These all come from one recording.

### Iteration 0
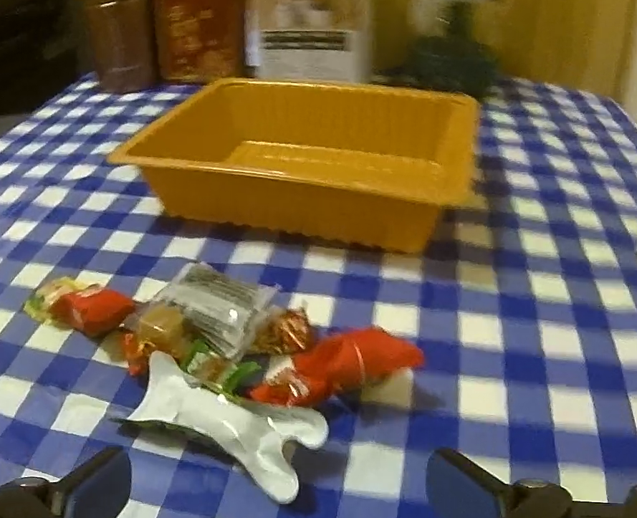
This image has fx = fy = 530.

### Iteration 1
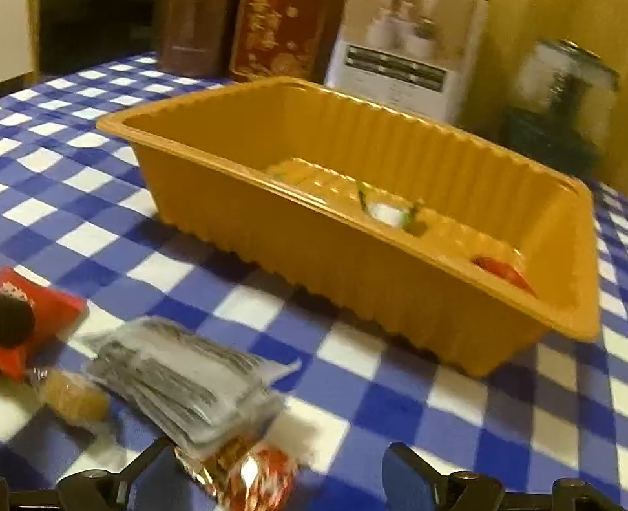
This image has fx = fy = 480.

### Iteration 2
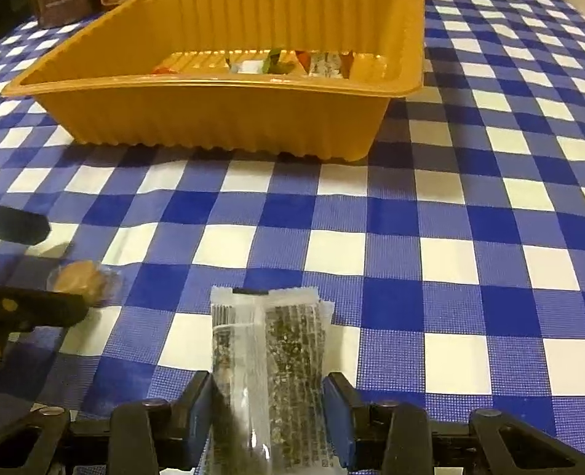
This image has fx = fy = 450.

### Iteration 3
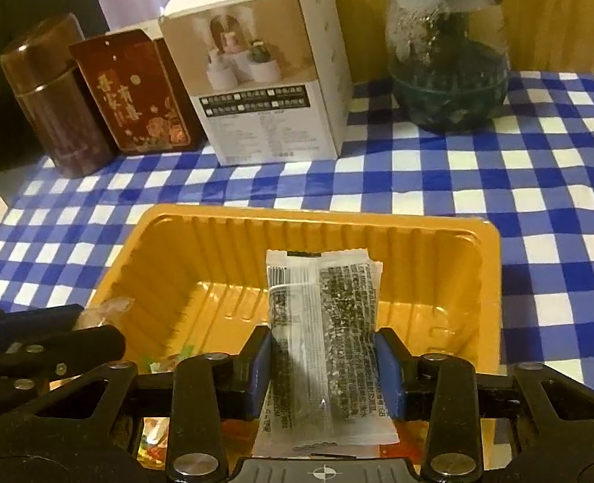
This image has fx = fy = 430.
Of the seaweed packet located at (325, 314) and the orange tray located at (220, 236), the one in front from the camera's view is the seaweed packet.
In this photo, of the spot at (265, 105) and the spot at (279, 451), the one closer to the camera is the spot at (279, 451).
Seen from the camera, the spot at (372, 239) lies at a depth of 28.7 cm.
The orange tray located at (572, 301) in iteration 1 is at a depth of 18.8 cm.
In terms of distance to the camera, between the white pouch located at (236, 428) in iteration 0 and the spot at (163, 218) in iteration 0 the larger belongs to the spot at (163, 218) in iteration 0.
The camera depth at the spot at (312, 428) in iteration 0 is 23.8 cm.
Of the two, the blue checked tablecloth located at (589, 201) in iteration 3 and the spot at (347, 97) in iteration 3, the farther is the spot at (347, 97) in iteration 3.
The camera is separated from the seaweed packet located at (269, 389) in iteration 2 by 13.5 cm.
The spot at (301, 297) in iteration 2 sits 16.4 cm from the camera.
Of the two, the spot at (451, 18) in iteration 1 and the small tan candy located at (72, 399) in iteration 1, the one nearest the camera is the small tan candy located at (72, 399) in iteration 1.
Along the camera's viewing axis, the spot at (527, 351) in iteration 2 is 17.4 cm out.
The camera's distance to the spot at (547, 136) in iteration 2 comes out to 28.6 cm.
